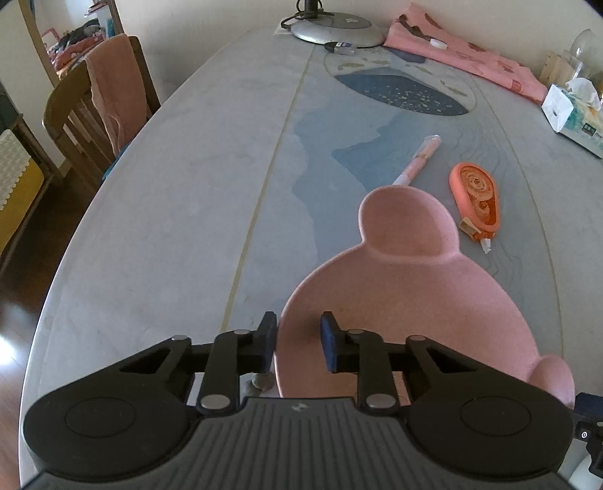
Prompt: Give me the range from the camera to the pink pen at (418,160). Use cm. Format: JSON
Response: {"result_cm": 23.9}

Prompt: What depth would a depth sensor at the camera report for the pink mouse-shaped plate at (407,294)? Use cm. Format: JSON
Response: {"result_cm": 16.6}

Prompt: In terms of depth, which comes first from the camera: the chair at (94,112) or the orange correction-tape dispenser at (475,198)? Format: JSON
Response: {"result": "orange correction-tape dispenser"}

Prompt: camera to point (279,262) distance pls
Use cm. Format: JSON
Response: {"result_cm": 20.0}

